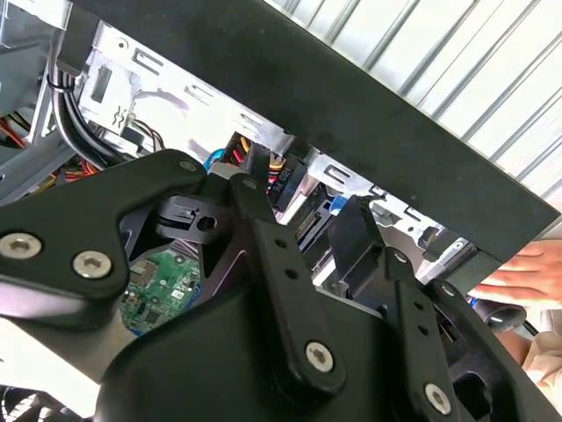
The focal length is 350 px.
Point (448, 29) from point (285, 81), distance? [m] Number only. 0.220
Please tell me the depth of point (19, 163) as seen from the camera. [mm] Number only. 207
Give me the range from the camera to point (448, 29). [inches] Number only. 11.0
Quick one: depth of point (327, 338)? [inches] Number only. 2.7
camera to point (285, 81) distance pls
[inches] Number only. 5.2
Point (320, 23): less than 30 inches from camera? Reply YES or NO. YES
